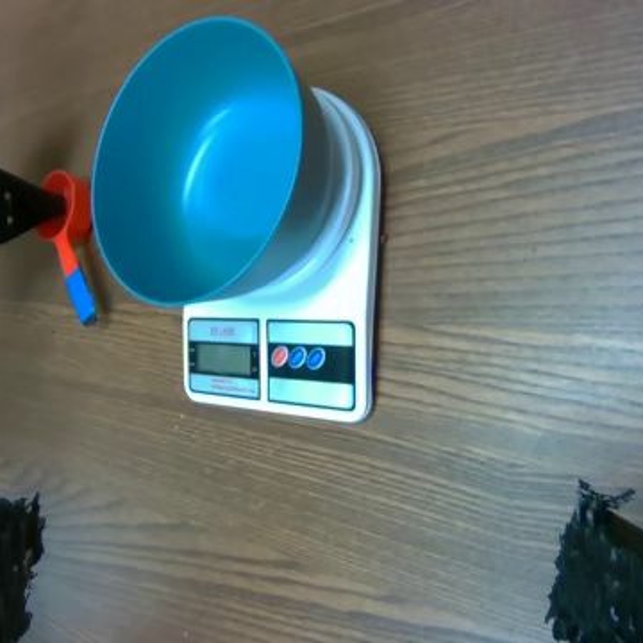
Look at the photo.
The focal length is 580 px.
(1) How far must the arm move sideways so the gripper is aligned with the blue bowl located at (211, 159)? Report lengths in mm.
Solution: Left: 67 millimetres
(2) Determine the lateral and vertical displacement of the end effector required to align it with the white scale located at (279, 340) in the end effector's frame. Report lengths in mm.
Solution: Left: 18 millimetres, down: 101 millimetres
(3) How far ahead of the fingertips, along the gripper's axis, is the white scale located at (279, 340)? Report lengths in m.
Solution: 0.272 metres
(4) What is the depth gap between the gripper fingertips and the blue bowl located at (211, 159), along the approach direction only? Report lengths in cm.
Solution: 34.1 centimetres
